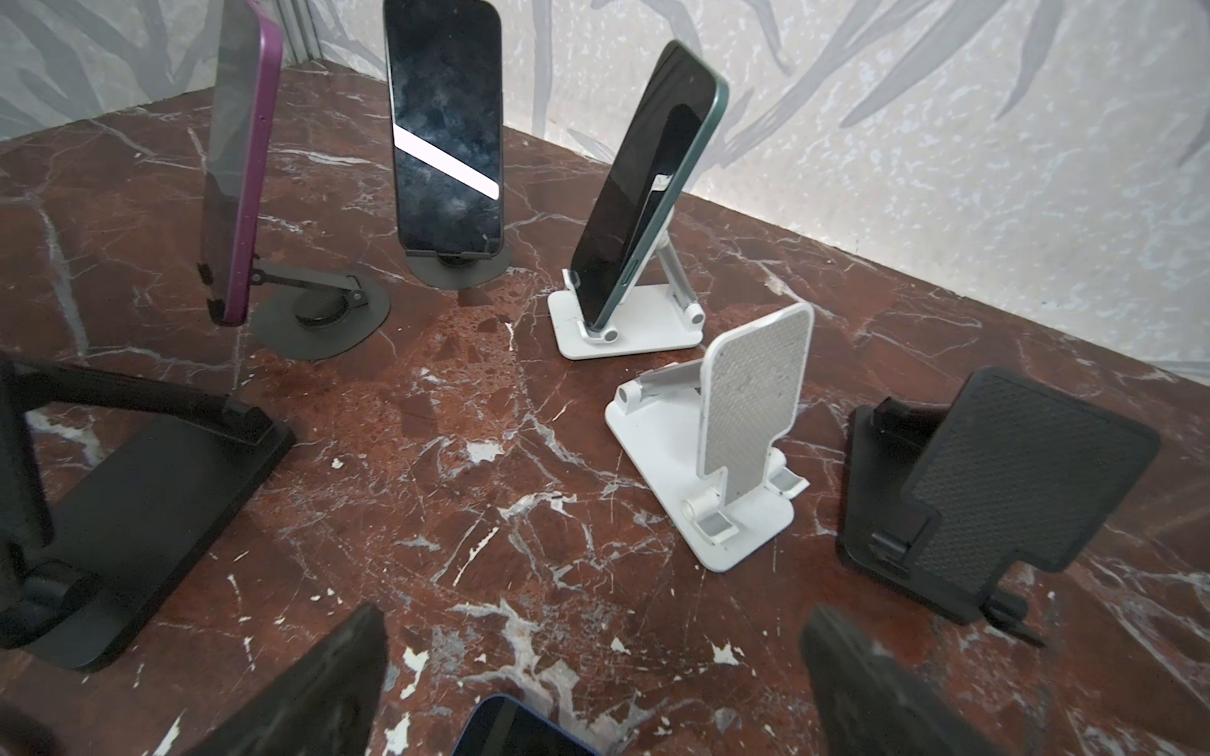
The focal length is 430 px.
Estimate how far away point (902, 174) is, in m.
0.412
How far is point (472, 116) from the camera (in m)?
0.283
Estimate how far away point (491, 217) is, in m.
0.301
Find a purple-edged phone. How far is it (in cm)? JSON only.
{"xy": [249, 38], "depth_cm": 18.6}
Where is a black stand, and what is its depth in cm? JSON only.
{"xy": [325, 313], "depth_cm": 29.3}
